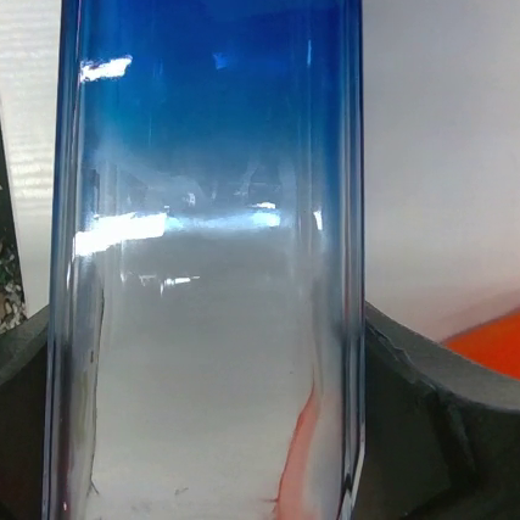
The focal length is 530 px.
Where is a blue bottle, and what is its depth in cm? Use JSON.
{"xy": [205, 417], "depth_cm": 9.7}
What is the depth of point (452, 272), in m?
0.248
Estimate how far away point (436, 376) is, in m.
0.079
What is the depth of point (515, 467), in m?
0.054
